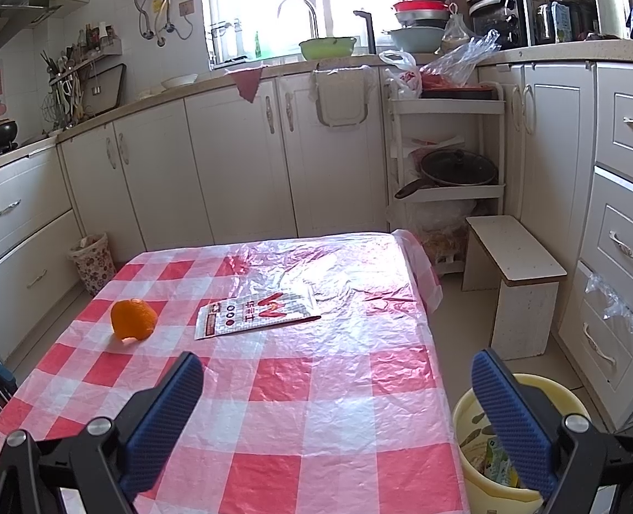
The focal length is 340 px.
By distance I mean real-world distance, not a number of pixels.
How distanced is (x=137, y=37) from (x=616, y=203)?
2.213 meters

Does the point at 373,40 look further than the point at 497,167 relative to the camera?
Yes

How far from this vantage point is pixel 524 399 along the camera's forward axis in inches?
2.88

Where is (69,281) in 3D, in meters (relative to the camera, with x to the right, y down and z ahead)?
(-1.198, 0.110, 1.317)

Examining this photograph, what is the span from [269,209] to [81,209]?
38.78 inches

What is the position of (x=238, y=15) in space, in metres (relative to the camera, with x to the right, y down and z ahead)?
(-0.450, -1.322, 1.480)

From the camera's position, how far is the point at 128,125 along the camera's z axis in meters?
1.199

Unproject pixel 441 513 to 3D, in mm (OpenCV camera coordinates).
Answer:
(76, 162, 158)

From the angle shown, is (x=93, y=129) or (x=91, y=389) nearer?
(x=91, y=389)

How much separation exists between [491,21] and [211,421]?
5.294ft

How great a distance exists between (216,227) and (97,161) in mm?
667

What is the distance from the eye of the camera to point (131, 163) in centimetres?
127.4

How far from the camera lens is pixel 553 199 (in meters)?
0.702

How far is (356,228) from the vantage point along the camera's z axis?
133.4cm

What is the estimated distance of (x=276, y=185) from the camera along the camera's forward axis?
4.216 feet

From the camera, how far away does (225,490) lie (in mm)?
199

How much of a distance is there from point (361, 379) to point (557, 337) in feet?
2.408

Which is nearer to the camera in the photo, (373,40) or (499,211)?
(499,211)

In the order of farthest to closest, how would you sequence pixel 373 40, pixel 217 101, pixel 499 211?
pixel 373 40 → pixel 217 101 → pixel 499 211

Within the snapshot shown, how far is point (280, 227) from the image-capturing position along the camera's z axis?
136.4cm

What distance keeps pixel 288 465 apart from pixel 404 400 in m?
0.107

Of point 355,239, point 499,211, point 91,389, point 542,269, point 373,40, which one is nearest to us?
point 91,389

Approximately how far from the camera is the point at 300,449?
22.8cm
